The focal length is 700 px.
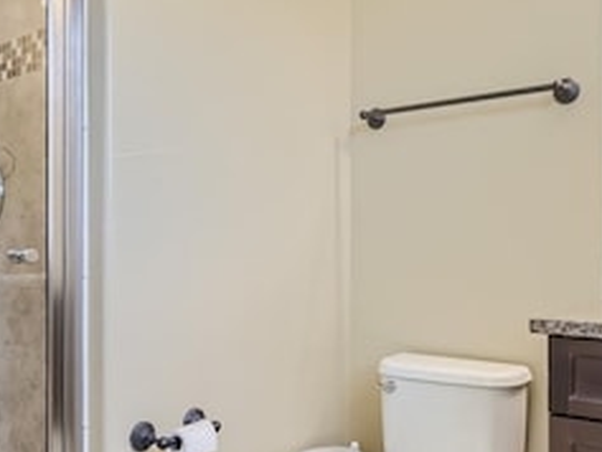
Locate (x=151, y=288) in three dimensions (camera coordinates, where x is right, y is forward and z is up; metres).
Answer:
(-0.35, 1.64, -0.15)

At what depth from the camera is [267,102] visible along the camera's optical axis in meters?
1.98

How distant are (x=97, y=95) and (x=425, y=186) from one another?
971 millimetres

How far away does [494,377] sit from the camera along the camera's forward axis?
1726 mm

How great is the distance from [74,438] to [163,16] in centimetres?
100

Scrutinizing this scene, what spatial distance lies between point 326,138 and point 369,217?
280mm

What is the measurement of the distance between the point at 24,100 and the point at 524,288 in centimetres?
138

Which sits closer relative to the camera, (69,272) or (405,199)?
(69,272)

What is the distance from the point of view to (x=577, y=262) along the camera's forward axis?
5.84ft

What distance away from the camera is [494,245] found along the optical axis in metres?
1.93

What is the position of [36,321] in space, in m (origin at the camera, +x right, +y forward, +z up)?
(-0.62, 1.66, -0.23)

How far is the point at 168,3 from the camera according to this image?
1715 millimetres

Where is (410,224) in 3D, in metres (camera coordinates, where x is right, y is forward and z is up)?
(0.33, 2.10, 0.00)

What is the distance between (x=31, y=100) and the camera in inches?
66.9

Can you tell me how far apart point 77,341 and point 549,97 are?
1335 millimetres

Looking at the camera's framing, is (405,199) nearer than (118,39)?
No

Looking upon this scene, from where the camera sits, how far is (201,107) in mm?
1794

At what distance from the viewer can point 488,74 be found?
1953mm

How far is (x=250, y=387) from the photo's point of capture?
1883 millimetres

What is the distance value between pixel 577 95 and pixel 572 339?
788 mm
